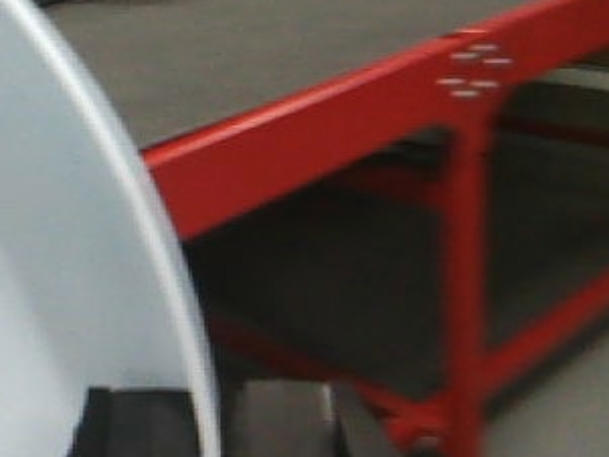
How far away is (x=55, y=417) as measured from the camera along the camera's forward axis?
0.453ft

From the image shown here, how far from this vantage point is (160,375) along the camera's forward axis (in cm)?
12.0

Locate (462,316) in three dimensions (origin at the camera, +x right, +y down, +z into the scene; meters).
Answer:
(0.223, 0.125, 1.468)

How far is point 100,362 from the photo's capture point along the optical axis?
0.130 m

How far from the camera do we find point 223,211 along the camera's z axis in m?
0.958

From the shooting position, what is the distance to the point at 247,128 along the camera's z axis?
962 millimetres

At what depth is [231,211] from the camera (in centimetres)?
96.3

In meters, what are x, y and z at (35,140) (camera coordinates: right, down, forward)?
(-0.035, -0.011, 0.126)

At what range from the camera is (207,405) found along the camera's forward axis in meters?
0.112

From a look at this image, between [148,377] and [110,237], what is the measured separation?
0.018 meters

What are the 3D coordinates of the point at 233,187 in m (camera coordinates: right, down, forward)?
(-0.068, -0.040, 0.955)

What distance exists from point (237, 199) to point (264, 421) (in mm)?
853

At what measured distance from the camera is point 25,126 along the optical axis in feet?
0.414

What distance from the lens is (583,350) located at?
211.1 centimetres
